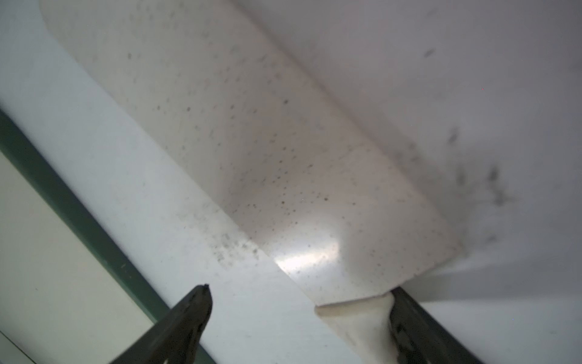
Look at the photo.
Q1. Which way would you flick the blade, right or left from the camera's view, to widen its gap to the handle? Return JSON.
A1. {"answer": "left"}

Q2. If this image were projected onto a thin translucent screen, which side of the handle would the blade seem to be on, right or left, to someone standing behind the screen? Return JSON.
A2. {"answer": "right"}

